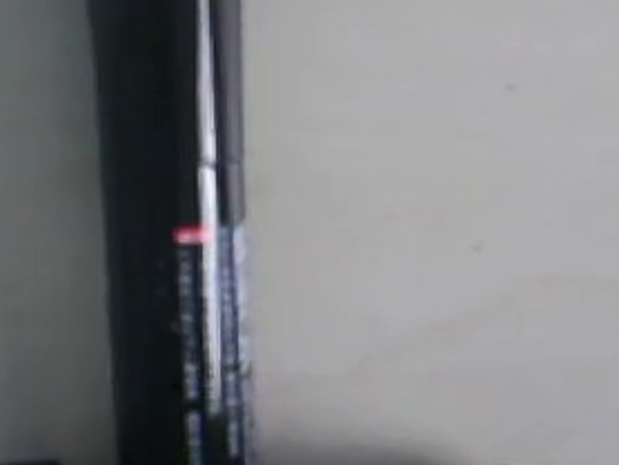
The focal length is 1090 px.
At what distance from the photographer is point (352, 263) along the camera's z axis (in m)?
0.120

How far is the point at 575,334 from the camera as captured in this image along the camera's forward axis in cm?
12.3

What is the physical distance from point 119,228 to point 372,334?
0.031m

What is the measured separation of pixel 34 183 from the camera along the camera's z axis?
0.379ft

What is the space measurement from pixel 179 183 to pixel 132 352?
18 mm

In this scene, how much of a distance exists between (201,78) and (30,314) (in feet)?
0.109

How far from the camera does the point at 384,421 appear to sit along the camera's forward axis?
0.122 meters

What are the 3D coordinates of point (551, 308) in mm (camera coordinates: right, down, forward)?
(27, 8, 122)

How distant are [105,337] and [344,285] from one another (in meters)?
0.027

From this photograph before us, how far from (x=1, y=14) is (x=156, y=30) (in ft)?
0.066

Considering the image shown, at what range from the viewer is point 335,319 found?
0.395 feet

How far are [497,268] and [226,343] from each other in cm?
3.2

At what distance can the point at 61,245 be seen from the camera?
0.117m

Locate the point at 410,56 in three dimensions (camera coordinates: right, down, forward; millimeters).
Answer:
(11, -19, 117)

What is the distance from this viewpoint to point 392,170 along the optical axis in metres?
0.118

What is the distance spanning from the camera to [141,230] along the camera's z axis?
106mm

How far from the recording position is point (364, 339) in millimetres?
121

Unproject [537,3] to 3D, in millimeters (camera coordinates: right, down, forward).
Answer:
(24, -24, 117)
